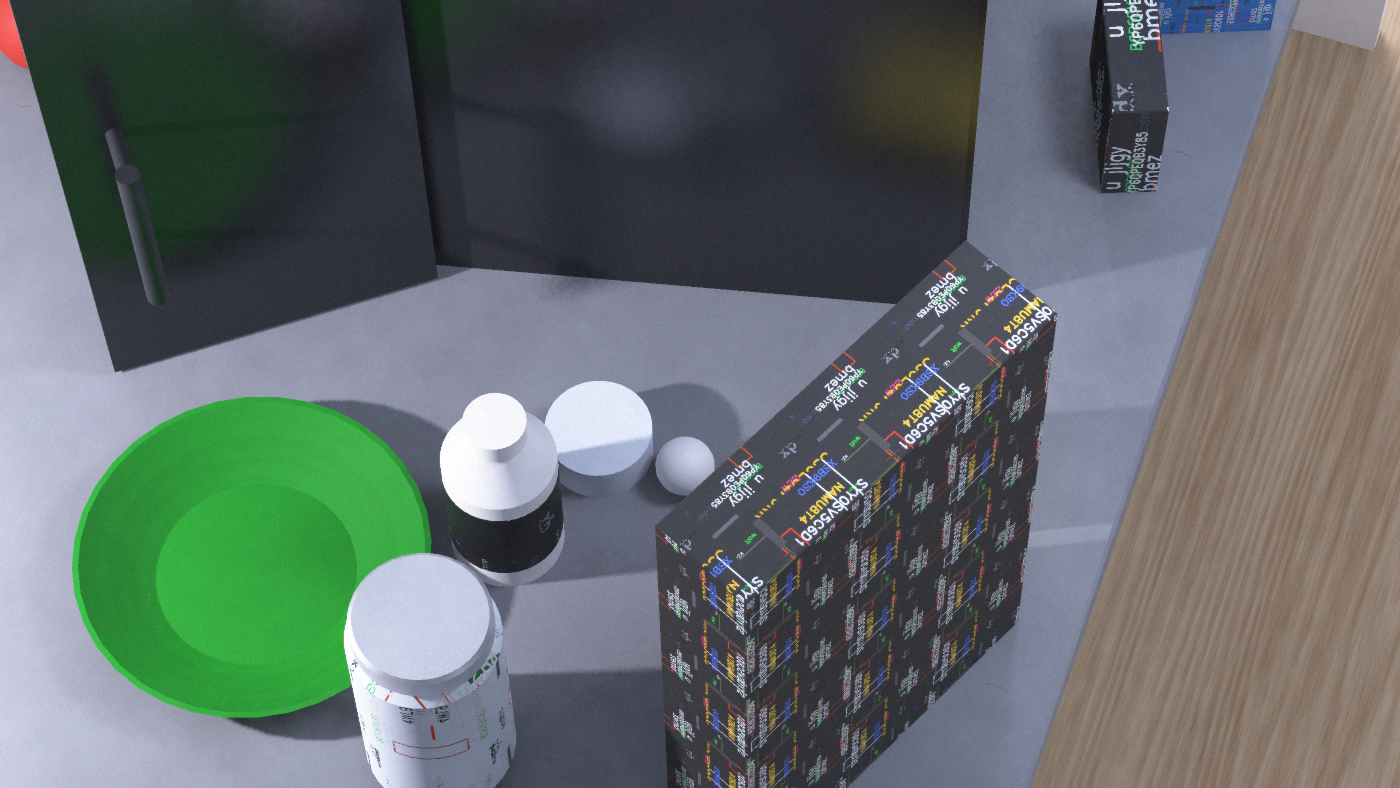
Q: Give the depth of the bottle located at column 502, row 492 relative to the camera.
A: 1.91 metres
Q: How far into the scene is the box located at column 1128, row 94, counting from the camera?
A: 2.03 metres
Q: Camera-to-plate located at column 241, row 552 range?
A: 2.00 metres
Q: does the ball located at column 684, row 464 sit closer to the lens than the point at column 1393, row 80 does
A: Yep
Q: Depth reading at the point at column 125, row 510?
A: 1.99 metres
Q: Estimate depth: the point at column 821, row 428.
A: 1.69 metres
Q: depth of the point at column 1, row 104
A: 2.13 metres
